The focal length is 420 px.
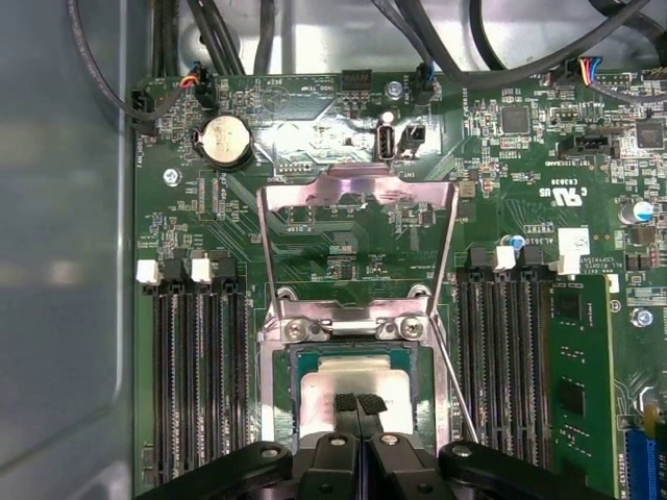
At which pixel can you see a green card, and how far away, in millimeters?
[577, 364], 149 millimeters

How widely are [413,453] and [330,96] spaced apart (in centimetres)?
14.0

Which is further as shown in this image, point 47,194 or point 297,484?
point 47,194

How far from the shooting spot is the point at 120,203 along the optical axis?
6.55 inches

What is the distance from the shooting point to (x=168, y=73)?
19.1cm

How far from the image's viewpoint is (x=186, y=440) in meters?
0.17

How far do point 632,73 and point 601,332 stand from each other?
0.12 metres

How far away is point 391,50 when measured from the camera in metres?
0.19

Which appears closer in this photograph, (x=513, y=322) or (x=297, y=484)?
(x=297, y=484)

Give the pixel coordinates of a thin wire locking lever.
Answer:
(455, 385)

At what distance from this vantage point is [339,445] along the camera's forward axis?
0.11 metres

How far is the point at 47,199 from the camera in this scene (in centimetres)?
12.4

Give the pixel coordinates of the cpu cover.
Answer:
(360, 182)

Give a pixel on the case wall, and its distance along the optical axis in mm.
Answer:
(63,261), 130 mm

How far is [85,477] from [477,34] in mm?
235

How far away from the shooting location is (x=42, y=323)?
12.0cm

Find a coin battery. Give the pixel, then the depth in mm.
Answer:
(227, 142), 169 mm

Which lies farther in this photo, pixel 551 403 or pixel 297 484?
pixel 551 403

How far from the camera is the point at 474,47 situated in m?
0.19

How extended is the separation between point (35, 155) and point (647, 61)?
25.1 centimetres

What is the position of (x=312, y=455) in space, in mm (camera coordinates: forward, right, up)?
(106, -5, -52)

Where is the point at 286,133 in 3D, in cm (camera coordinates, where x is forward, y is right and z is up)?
(17.5, -1.9, 5.1)
